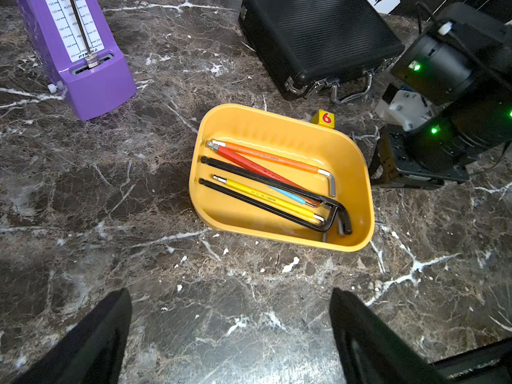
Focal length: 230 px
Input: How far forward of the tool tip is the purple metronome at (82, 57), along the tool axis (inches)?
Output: 9.8 in
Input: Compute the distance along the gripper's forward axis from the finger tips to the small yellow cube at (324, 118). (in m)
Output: 0.330 m
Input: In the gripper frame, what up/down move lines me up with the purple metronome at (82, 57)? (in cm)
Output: 7.3 cm up
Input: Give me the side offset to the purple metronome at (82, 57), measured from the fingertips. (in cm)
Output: 18.4 cm left
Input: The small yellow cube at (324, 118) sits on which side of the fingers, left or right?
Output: right
